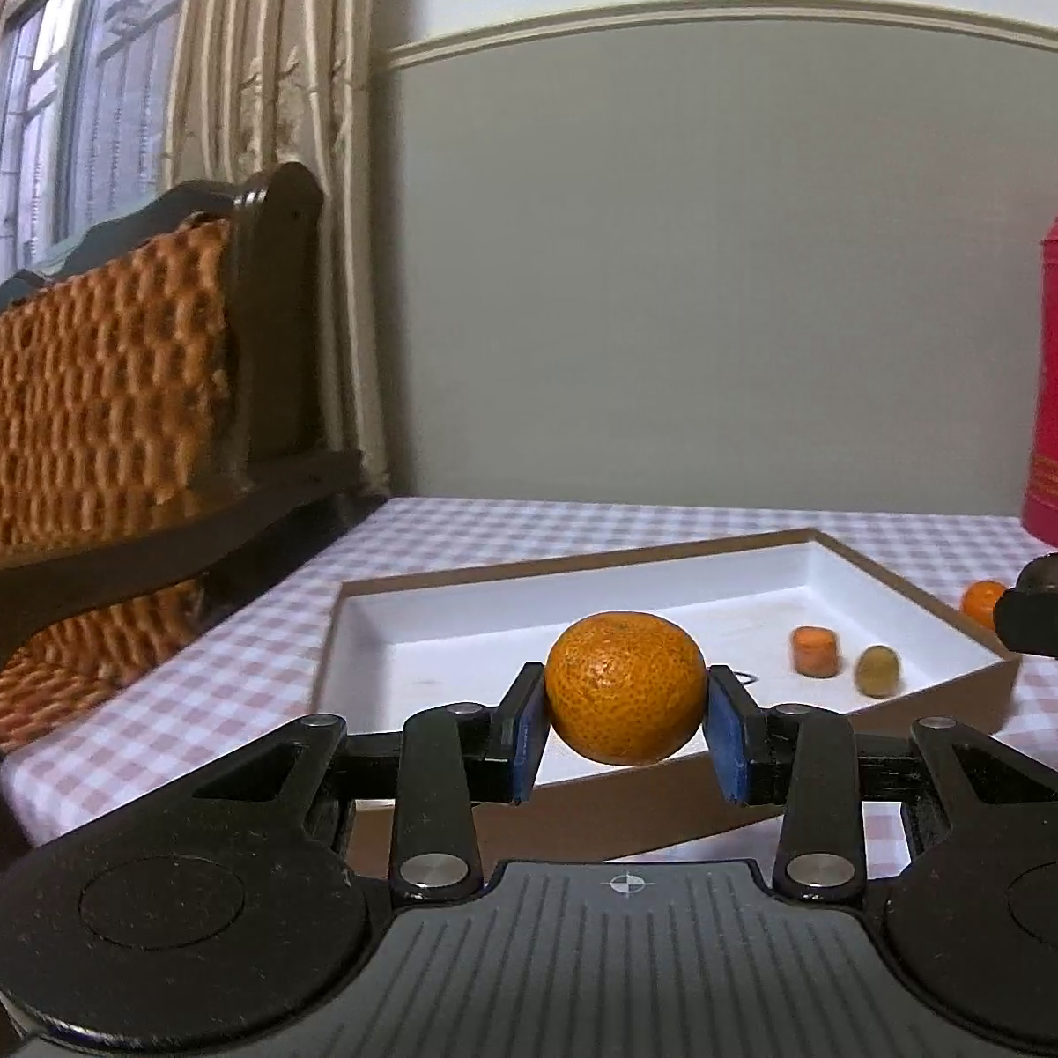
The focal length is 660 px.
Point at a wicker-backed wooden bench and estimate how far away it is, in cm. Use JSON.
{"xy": [83, 425], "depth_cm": 59.6}
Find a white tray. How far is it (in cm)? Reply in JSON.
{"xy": [418, 627], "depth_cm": 40.0}
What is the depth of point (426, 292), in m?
0.708
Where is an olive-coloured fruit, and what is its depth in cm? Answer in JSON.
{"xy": [877, 671], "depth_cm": 32.7}
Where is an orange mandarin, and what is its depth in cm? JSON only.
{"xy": [626, 686], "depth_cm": 13.2}
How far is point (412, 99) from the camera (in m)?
0.640
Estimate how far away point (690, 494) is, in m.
0.718
